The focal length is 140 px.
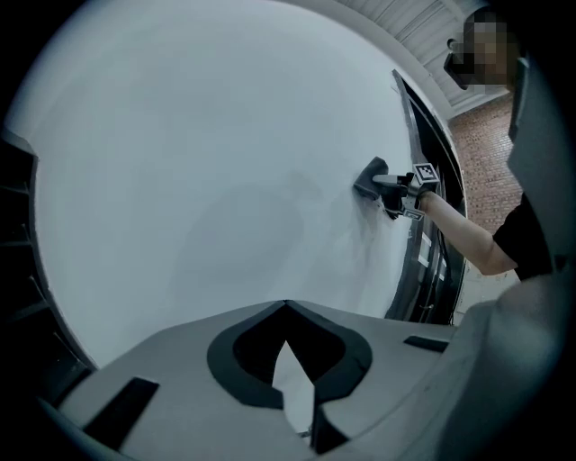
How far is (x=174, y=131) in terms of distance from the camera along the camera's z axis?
243 mm

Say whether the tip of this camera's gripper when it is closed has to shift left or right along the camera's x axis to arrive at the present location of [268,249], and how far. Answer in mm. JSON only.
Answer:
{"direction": "left", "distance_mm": 46}

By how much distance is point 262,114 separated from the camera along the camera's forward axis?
1.021ft

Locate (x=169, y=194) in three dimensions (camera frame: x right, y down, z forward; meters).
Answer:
(-0.254, -0.072, 0.241)

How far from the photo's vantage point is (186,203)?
252mm

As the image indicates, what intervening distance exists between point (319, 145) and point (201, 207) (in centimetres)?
35.3

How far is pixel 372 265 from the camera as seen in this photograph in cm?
38.9

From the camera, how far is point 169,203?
0.789ft

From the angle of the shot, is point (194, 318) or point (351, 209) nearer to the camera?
point (194, 318)

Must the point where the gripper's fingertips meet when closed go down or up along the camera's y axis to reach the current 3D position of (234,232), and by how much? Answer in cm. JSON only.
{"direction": "up", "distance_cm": 4.0}

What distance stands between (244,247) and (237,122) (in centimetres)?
31.9

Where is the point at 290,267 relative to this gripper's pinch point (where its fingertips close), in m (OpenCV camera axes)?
(0.002, 0.043, 0.199)

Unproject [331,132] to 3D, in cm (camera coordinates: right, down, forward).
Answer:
(14.8, -30.2, 37.5)

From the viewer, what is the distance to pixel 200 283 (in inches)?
9.82

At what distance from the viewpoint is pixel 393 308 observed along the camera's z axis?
0.41 metres

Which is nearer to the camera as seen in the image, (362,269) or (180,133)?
(180,133)

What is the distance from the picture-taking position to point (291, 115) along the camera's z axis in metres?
0.34

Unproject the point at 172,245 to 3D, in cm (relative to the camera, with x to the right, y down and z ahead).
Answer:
(-24.0, 4.0, 23.8)

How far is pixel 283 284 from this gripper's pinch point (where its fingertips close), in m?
0.21

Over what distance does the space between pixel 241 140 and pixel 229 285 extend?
340 mm

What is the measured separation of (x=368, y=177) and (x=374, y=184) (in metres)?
0.03

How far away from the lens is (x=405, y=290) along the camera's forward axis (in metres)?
0.40

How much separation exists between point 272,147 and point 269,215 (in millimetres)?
177

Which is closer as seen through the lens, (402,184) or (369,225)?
(402,184)

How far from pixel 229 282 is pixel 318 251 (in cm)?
21.9
